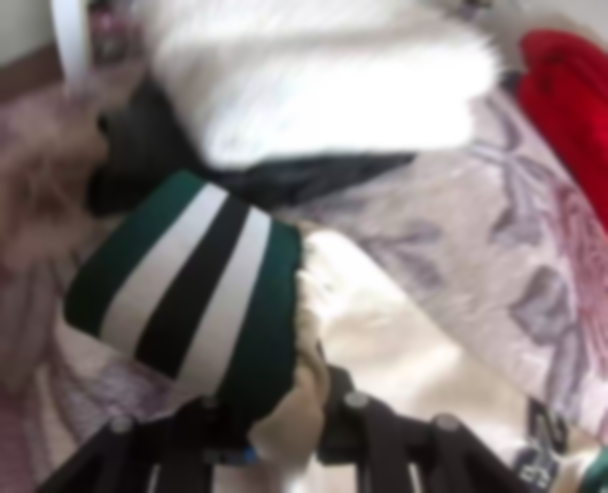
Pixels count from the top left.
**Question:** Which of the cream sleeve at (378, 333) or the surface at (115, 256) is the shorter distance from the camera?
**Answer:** The surface at (115, 256).

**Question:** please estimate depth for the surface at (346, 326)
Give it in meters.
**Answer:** 0.193 metres.

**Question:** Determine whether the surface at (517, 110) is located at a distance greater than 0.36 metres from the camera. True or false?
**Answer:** True.

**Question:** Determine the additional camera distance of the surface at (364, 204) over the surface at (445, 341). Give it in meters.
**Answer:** 0.061 metres.

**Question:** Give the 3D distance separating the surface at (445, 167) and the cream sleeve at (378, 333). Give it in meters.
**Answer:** 0.267 metres.

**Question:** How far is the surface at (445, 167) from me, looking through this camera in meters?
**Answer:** 0.357 metres.

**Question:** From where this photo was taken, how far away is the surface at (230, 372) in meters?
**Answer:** 0.074 metres.

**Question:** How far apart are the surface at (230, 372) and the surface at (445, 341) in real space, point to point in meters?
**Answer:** 0.198 metres.

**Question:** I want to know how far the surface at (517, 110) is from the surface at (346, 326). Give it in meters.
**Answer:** 1.010 metres.

